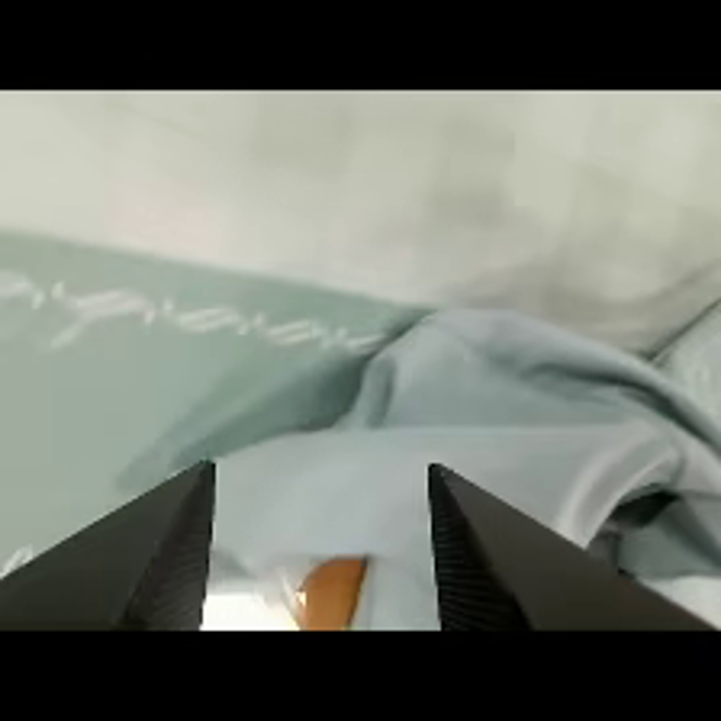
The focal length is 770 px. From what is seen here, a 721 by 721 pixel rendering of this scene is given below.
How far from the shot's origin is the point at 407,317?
30.7cm

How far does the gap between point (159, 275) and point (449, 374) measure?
13.5 cm

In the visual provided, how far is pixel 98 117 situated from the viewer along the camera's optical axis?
22.7 cm

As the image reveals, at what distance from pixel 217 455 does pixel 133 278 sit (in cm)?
7.2

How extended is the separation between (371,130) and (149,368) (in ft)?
0.379

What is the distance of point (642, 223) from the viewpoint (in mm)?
365

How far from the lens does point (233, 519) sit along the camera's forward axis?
0.946ft

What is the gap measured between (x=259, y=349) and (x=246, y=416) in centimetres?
2.5

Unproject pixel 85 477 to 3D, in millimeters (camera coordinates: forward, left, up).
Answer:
(254, 82, -34)

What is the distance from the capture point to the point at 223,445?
27.8 centimetres

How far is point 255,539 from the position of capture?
0.296m

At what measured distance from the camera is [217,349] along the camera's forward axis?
0.267 meters

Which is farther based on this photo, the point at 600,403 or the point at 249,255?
the point at 600,403

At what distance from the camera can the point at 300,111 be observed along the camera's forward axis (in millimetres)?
261

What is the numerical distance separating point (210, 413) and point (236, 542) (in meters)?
0.054

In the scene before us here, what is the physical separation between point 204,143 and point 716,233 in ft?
0.924

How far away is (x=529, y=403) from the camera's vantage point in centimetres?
35.2

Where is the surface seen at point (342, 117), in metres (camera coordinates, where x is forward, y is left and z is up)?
(0.270, -0.002, 0.089)

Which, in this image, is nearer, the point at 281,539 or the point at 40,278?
the point at 40,278

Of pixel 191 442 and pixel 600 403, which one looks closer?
pixel 191 442

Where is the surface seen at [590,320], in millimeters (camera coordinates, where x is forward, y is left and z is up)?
(365, -120, 25)
